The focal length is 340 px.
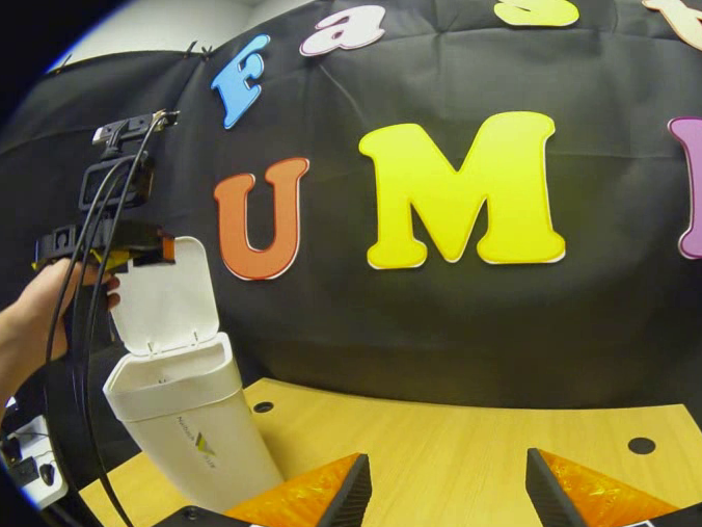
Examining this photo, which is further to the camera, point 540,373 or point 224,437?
point 540,373

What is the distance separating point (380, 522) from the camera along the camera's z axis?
1.111ft

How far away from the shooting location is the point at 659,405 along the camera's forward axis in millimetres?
405

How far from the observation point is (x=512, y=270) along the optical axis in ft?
1.646

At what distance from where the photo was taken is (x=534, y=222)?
475 mm

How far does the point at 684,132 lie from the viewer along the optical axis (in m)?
0.317

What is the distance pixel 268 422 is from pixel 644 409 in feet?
2.750

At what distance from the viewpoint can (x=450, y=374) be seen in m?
0.611

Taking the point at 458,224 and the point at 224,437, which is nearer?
the point at 224,437

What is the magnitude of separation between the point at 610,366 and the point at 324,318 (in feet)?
1.942

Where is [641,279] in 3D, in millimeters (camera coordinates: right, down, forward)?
(467, 11, 393)

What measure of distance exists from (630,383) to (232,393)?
0.698 metres

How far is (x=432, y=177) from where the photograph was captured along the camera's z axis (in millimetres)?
551

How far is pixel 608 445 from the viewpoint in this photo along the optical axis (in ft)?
1.208

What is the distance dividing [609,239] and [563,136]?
0.709 feet

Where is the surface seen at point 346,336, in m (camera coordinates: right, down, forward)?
(-0.013, 0.171, 0.687)

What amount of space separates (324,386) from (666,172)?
90.0 cm

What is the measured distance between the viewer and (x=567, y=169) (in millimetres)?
441

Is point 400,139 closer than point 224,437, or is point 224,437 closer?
point 224,437

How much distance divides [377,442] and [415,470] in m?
0.114

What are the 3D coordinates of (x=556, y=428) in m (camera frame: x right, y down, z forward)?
(0.372, 0.354, 0.467)
